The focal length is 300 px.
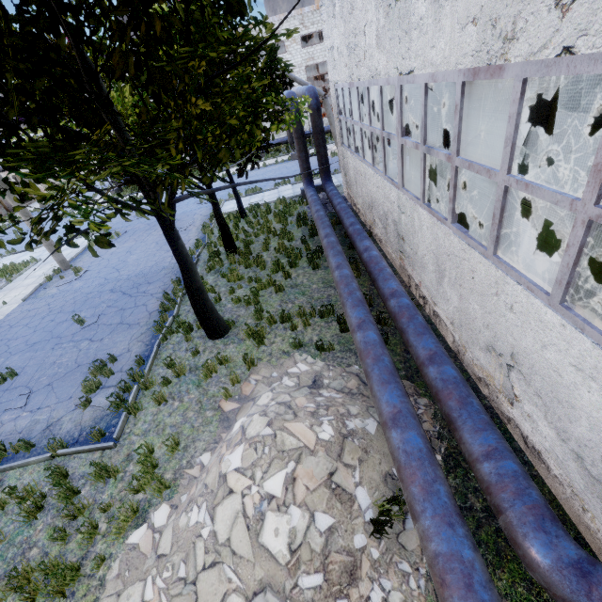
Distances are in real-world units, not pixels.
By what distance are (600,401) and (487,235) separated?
13.7 ft

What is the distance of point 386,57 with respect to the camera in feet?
22.6

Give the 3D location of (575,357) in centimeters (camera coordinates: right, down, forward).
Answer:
(314, 65, 345)

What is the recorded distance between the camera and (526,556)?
10.3 feet

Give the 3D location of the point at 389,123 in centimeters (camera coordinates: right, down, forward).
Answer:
(446, -889, 1509)

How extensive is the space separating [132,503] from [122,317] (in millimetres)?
7647

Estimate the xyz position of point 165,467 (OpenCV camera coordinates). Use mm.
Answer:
(-2725, 3348, 6035)

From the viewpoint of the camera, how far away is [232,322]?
9.30m

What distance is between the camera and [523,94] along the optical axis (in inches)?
135

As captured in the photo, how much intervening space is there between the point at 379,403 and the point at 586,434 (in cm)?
247

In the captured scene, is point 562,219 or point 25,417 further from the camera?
point 25,417

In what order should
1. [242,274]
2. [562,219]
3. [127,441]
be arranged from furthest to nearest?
[242,274] → [127,441] → [562,219]

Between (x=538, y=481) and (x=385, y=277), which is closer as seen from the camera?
(x=538, y=481)

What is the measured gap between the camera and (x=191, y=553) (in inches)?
175

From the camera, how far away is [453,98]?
102 feet

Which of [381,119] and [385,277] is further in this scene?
[381,119]

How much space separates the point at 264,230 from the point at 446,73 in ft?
35.1

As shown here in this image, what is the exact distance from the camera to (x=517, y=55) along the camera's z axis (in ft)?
10.8

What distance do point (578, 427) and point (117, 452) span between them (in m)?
8.13

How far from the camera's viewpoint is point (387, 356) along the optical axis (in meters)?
5.52

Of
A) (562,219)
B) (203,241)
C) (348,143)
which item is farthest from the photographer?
(203,241)

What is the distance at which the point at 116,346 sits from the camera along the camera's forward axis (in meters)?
9.84

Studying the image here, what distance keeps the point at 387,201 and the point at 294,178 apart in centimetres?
1363
